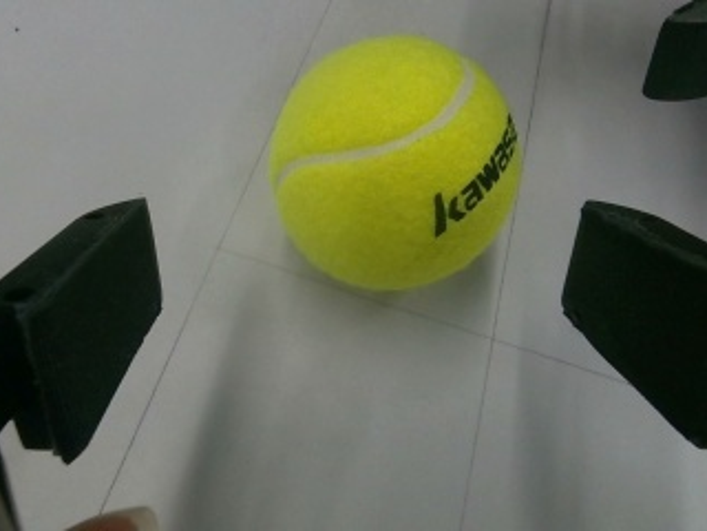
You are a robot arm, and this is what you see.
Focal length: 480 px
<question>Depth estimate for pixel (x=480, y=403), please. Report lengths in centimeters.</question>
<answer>14.6cm</answer>
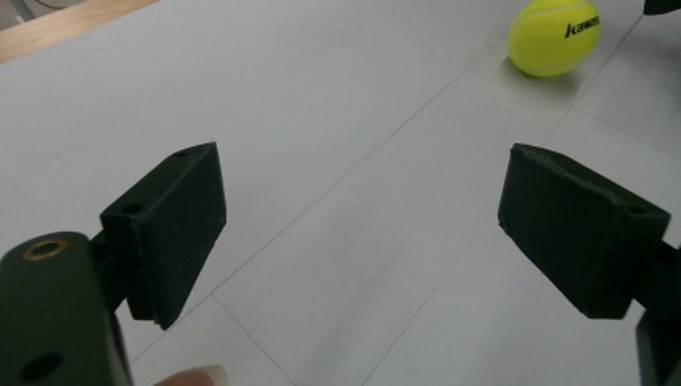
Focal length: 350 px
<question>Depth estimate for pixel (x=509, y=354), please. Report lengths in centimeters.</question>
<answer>18.0cm</answer>
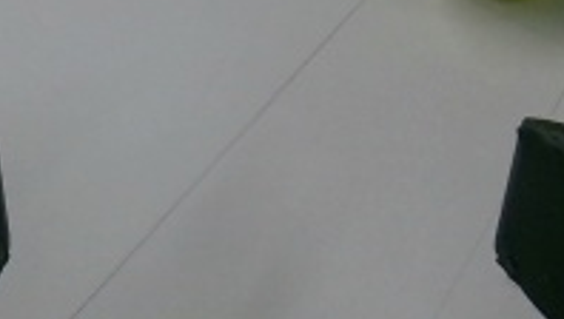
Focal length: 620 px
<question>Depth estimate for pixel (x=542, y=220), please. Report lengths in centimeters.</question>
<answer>9.5cm</answer>
